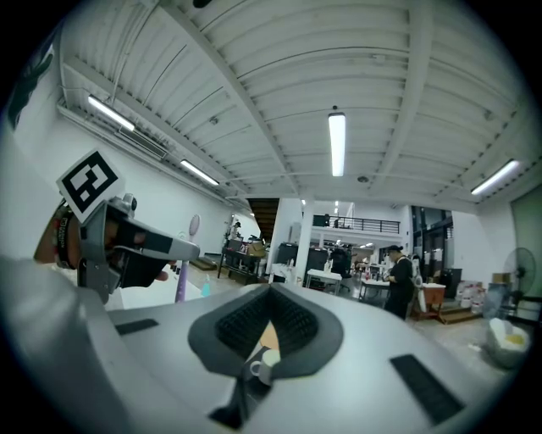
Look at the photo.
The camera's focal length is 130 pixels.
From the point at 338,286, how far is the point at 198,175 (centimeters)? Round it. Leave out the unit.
480
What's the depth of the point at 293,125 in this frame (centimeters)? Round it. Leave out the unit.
163
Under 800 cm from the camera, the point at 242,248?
yes
